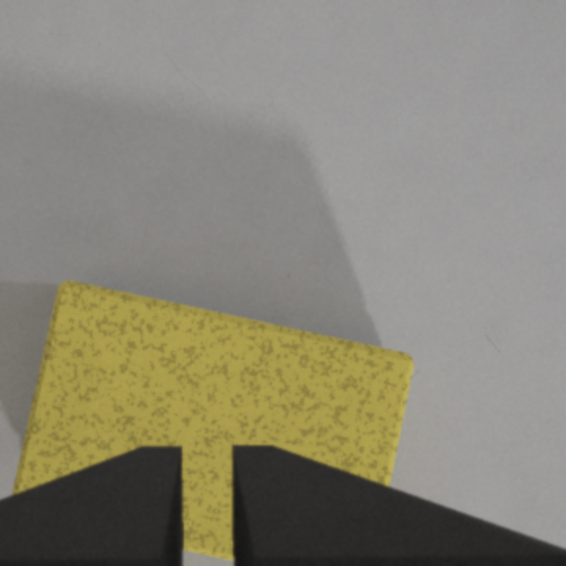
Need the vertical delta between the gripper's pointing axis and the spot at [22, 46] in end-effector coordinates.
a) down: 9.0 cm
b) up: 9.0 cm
b) up: 9.0 cm
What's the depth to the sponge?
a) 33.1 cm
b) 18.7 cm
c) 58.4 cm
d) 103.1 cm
b) 18.7 cm
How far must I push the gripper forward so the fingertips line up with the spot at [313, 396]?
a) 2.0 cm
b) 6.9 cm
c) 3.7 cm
b) 6.9 cm
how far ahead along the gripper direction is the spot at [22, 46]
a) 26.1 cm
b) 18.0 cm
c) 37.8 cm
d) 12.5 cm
d) 12.5 cm
